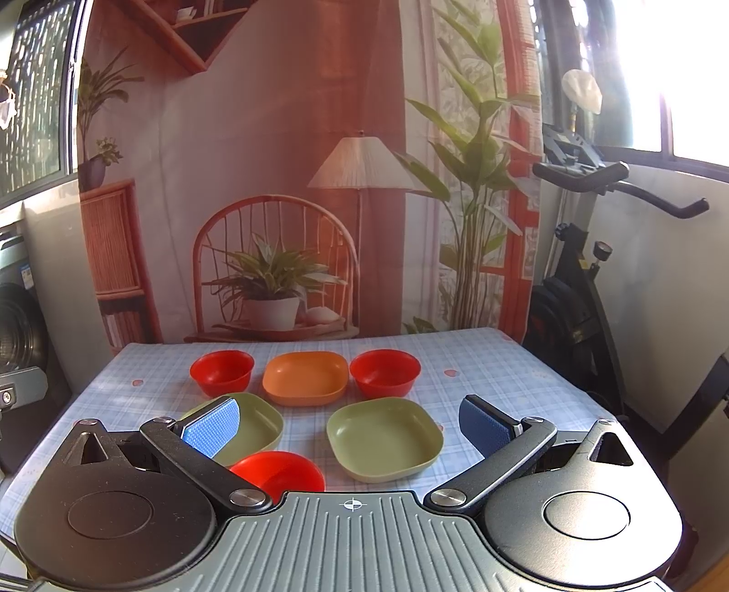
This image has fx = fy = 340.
Is the table @ (523, 387) more than 300 mm from where the picture was taken? Return a boolean. True
Between the spot at (376, 70) and the spot at (560, 192), which is nearer the lens? The spot at (376, 70)
Identify the one closer to the camera: the exercise bike @ (578, 292) or the orange plate @ (305, 377). The orange plate
depth of the spot at (154, 375) 619 mm
How far does the table @ (523, 387) sit from the orange plate @ (305, 377)? 402 mm
